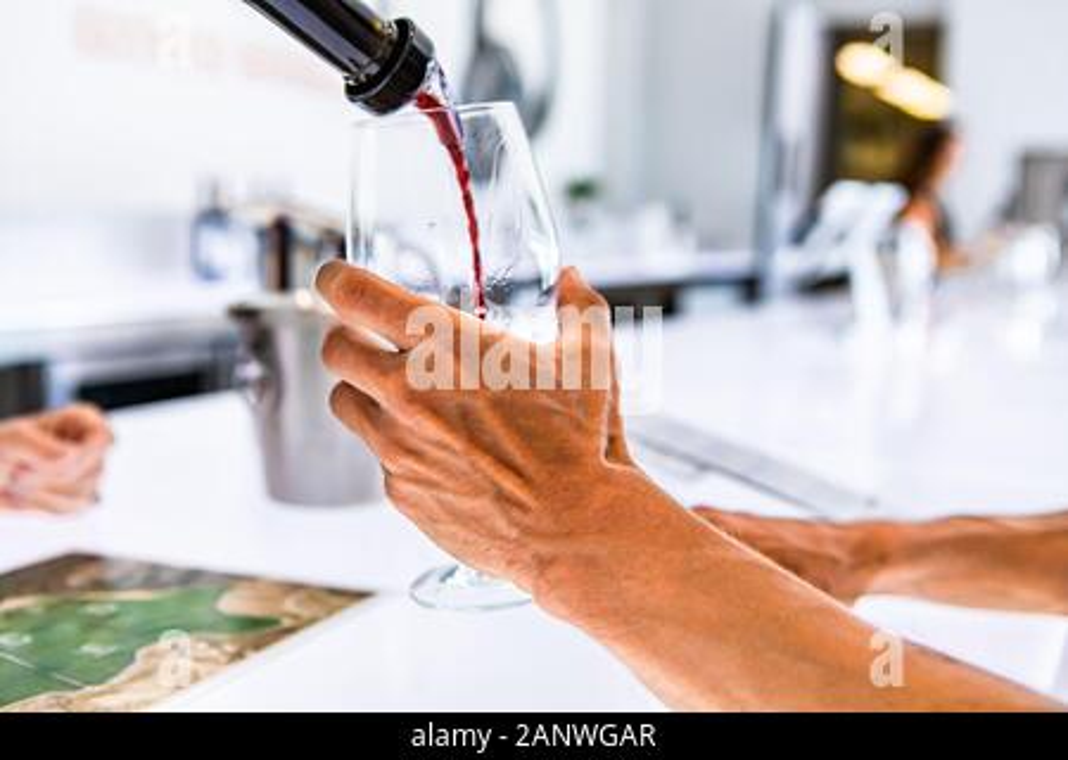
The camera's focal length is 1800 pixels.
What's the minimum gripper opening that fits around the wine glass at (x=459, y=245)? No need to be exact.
0.10 meters.
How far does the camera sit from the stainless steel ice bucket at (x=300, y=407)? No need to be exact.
1.25 meters.
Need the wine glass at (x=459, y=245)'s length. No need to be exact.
0.24 meters.
